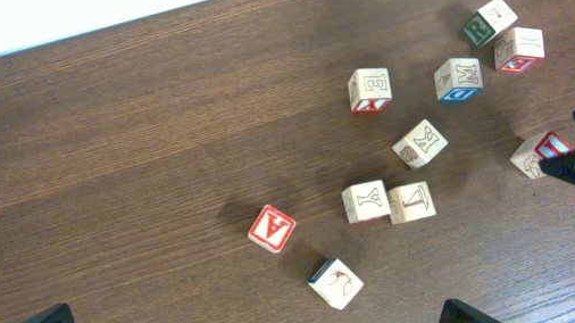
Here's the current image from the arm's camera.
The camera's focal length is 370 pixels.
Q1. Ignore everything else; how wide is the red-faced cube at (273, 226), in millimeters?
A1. 31

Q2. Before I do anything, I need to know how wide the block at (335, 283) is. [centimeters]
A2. 3.5

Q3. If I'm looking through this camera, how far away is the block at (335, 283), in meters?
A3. 0.303

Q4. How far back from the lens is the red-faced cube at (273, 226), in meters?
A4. 0.308

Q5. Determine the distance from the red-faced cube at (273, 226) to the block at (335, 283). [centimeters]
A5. 6.9

